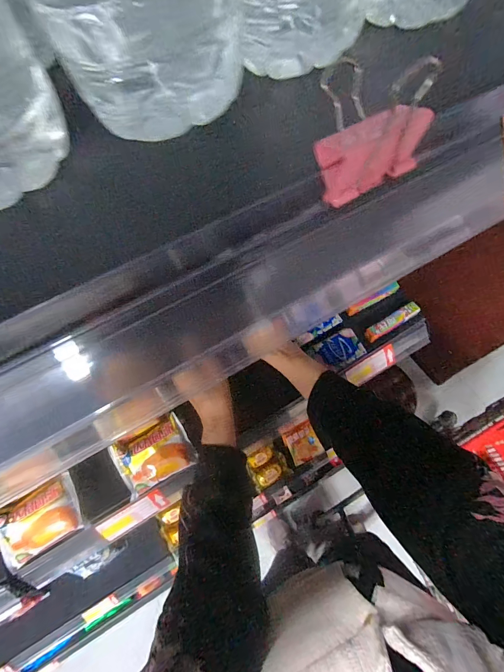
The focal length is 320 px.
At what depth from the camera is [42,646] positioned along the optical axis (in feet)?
3.344

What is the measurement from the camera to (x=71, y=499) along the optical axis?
0.402 m

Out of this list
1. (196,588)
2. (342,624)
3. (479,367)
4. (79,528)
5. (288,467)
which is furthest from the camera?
(479,367)

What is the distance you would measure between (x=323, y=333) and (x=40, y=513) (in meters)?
0.444

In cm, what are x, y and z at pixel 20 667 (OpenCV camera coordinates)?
(-70.7, 101.1, 96.1)

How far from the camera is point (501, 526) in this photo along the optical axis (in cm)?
25.1

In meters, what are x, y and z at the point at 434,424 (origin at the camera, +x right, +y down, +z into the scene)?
(0.745, 0.363, 1.290)

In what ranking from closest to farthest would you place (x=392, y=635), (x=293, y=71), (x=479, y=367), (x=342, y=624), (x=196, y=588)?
(x=293, y=71), (x=392, y=635), (x=342, y=624), (x=196, y=588), (x=479, y=367)

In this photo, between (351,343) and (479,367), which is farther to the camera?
(479,367)

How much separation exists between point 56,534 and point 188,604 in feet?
0.651

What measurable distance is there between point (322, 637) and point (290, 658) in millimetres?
32

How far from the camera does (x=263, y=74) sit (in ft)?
0.445

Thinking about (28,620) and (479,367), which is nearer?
(28,620)

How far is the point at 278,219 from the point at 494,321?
128.9 cm

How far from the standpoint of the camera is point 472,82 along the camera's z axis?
7.06 inches

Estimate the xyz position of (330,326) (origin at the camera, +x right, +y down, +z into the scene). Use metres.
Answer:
(0.124, -0.015, 0.497)

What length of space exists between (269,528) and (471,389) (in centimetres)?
99.3

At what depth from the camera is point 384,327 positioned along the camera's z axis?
49.0 cm

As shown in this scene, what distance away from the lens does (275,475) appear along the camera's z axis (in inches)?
35.92

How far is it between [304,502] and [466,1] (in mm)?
1301

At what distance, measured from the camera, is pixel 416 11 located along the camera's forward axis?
14.2 centimetres

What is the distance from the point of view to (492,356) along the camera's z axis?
1238 millimetres
